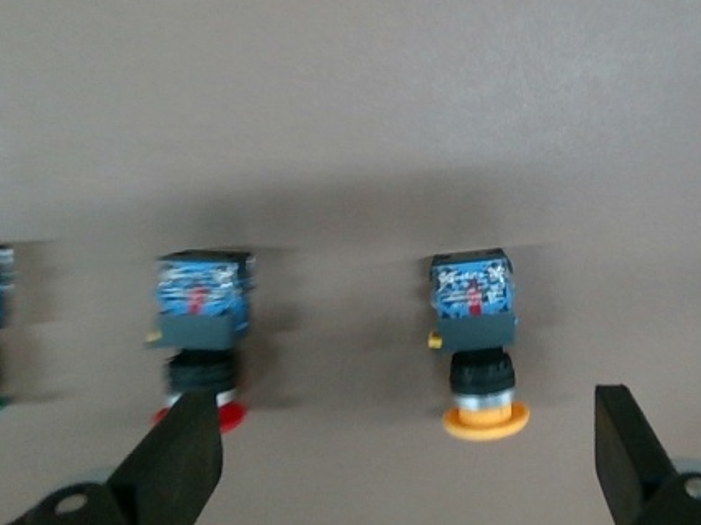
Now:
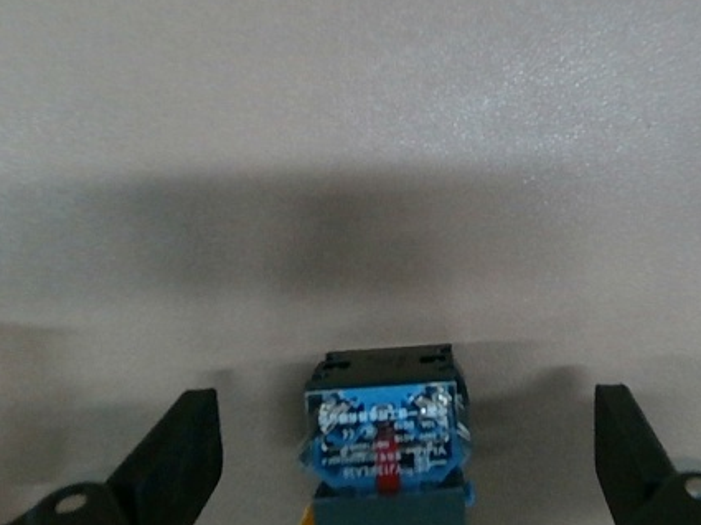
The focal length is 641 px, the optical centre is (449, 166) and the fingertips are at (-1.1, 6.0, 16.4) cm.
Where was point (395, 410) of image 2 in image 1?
[477, 273]
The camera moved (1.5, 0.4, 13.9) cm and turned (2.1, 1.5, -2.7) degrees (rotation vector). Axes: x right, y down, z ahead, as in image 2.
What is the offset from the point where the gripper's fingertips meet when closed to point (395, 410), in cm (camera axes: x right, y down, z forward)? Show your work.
Match in image 1: (477, 273)
Lens distortion: small
Corrected for the turn = (477, 273) rotated by (-2.1, -1.5, 2.7) degrees = (455, 298)
Disparity in y = 298 - 410 = -112 px
Pixels from centre = 298 - 166 = 132 px
Depth = (focal length · move down - pixels from centre · move ahead) / disparity = (641 · 0.4 - 132 · 13.9) / (-112) = (256.4 - 1834.8) / (-112) = -1578.4 / (-112) = 14.1 cm
Right of the camera = (x - centre x) · depth / focal length = (395 - 449) · 14.1 / 641 = -1.2 cm
Down from the camera = (y - centre y) · depth / focal length = (410 - 166) · 14.1 / 641 = 5.4 cm
Offset = (right, down, depth) - fingertips = (-1.2, 5.4, 14.1) - (-1.1, 6.0, 16.4) = (-0.1, -0.6, -2.3) cm
If I closed now, would that point be between the fingertips? yes
